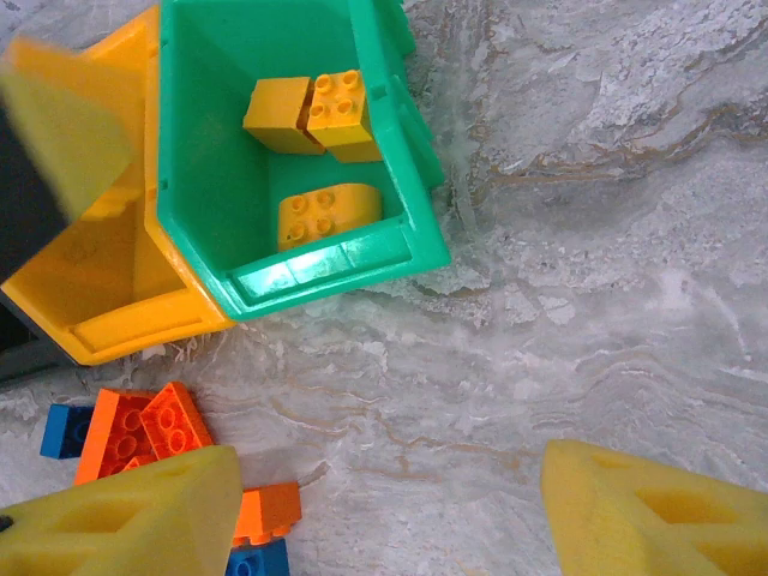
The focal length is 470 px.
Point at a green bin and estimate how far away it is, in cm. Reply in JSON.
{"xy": [225, 185], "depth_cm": 25.2}
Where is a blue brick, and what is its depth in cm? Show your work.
Pixel: (67, 423)
Edges: (60, 458), (72, 405)
Size in the image = √((72 - 60)² + (458 - 405)²) = 54 px
Real size ≈ 3.2 cm
Depth = focal length × real size / size in the image = 470 × 3.2 / 54 = 27.9 cm
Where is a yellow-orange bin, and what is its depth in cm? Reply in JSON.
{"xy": [111, 288], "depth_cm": 31.0}
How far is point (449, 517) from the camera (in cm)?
20.9
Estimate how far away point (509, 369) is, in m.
0.213
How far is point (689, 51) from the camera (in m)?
0.211
